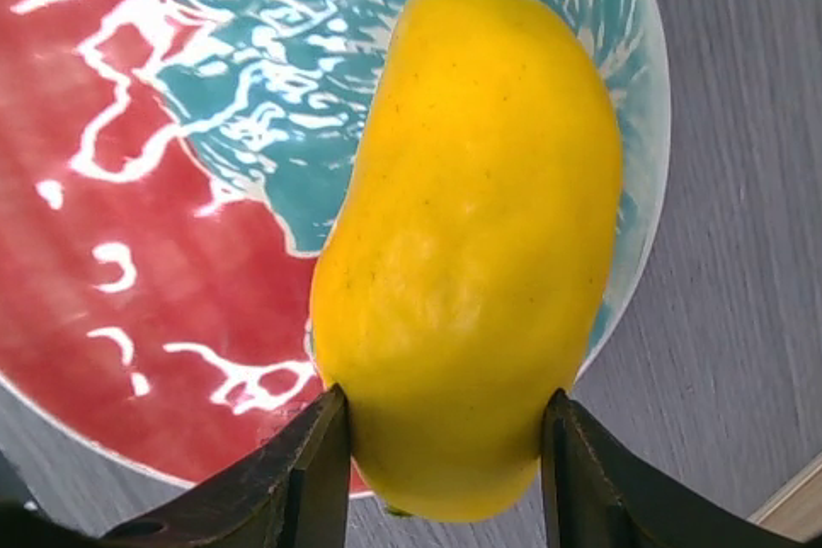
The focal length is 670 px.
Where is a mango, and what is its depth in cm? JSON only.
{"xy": [467, 213], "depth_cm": 12.4}
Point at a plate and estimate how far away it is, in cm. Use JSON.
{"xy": [75, 145], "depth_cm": 18.6}
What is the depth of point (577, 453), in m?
0.11
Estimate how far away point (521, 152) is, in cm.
12.5
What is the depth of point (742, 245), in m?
0.24
